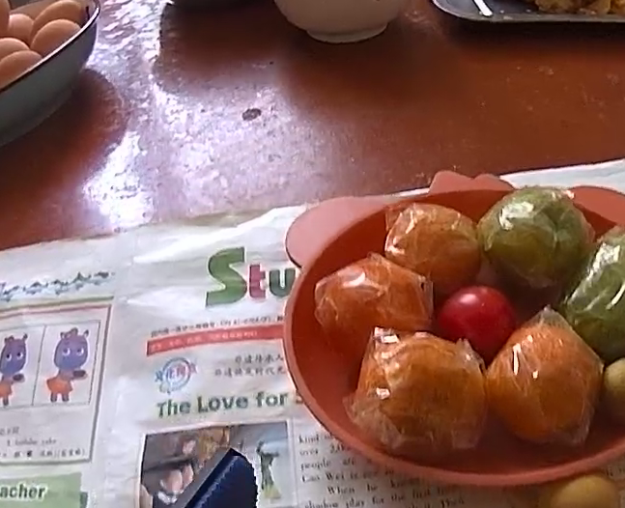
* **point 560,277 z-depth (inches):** 8
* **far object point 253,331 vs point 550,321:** point 253,331
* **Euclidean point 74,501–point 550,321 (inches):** 8
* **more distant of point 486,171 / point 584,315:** point 486,171
